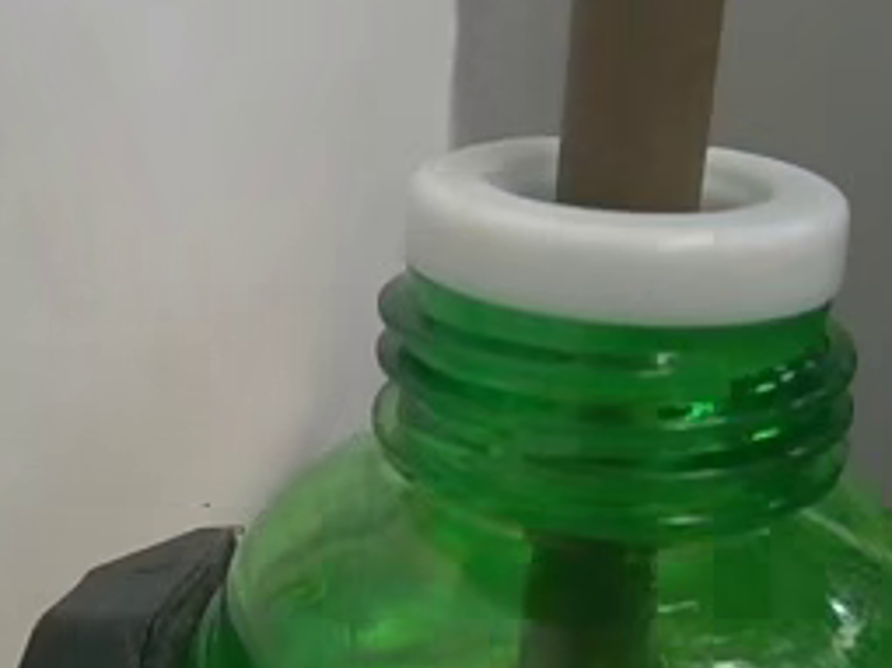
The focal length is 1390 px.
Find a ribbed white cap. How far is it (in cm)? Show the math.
Position in the image: (491, 232)
Edges: (407, 217), (843, 250)
Apparent size = sqrt((843 - 407)^2 + (250 - 217)^2) = 437 px
Real size ≈ 2.1 cm
Distance from the camera = focal length * real size / apparent size = 1390 * 2.1 / 437 = 6.7 cm
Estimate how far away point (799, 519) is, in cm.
7.1
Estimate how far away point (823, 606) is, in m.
0.07
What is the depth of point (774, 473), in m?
0.07
